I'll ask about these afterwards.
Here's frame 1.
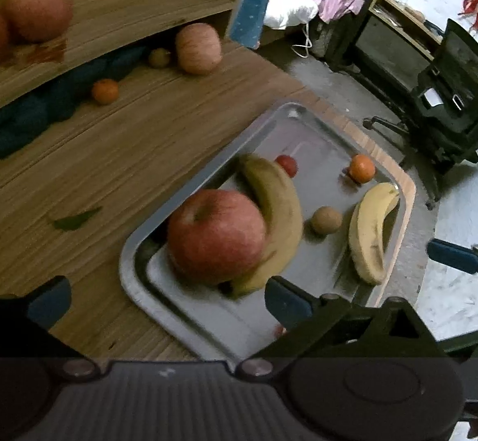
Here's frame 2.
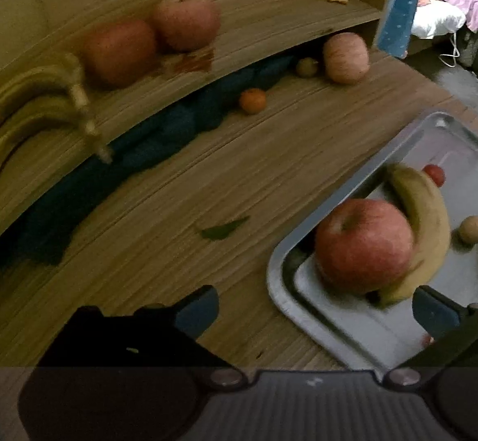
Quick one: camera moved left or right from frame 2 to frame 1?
right

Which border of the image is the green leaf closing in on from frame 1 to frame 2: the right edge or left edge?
right edge

